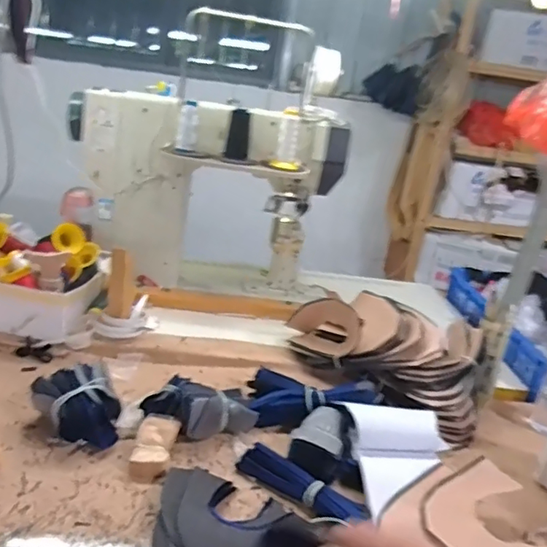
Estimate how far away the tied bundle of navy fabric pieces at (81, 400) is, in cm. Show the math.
Opposite edges: (33, 404), (121, 405)
Actual size: about 12.7 cm
Size in pixels = sqrt((121 - 33)^2 + (405 - 404)^2) = 88 px
Focal length: about 520 px
Distance = focal length * actual size / size in pixels = 520 * 12.7 / 88 = 75.0 cm
